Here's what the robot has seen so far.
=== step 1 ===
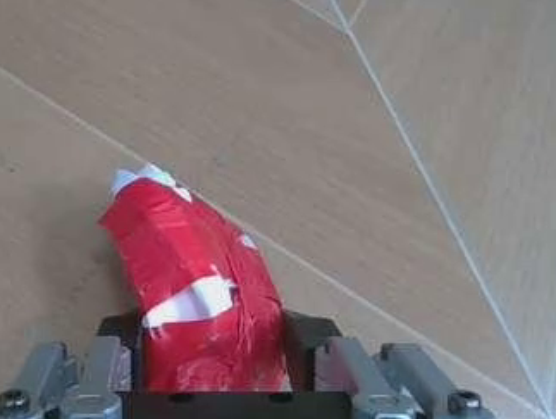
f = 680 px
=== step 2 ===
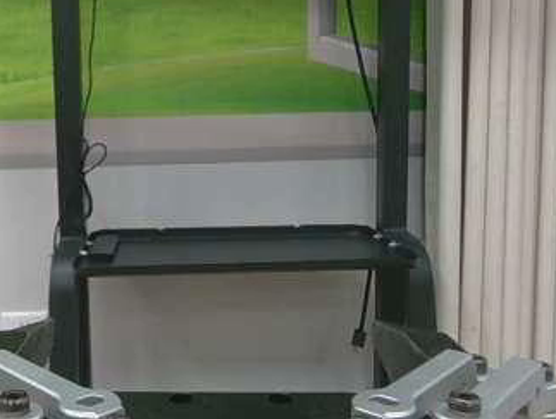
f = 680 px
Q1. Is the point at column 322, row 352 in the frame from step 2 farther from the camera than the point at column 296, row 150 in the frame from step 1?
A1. yes

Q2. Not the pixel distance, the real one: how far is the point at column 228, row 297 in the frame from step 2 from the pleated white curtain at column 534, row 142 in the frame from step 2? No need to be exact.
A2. 23 inches

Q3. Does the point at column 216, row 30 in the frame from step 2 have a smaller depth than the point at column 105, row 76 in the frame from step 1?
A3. no

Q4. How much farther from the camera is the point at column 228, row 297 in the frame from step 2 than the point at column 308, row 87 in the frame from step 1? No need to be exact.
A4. 37 inches

